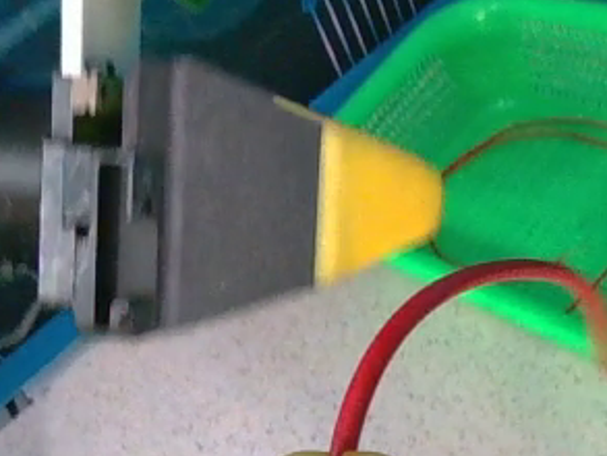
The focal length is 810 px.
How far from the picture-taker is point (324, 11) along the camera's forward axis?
2.582ft

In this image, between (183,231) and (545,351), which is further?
(545,351)

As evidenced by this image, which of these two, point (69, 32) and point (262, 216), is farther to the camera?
point (69, 32)

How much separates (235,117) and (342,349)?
452 mm

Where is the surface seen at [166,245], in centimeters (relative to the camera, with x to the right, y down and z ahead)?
(-2.9, 0.4, 17.6)

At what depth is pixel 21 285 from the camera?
2.396ft

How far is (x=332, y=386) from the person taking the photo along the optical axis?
0.59 metres

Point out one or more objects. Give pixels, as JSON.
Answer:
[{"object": "red cable", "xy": [388, 326]}]

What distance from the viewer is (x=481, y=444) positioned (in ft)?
1.70

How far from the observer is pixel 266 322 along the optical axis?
651mm

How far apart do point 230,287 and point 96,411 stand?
521mm

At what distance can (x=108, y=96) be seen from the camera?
206mm

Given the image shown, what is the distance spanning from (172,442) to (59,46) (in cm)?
32.3

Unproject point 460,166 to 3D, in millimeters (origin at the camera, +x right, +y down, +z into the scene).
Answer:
(132, -51, 673)

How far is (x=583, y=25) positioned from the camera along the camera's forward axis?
0.60 metres

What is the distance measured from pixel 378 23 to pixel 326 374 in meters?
0.40

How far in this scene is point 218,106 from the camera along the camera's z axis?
0.17 meters

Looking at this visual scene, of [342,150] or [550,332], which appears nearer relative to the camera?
[342,150]
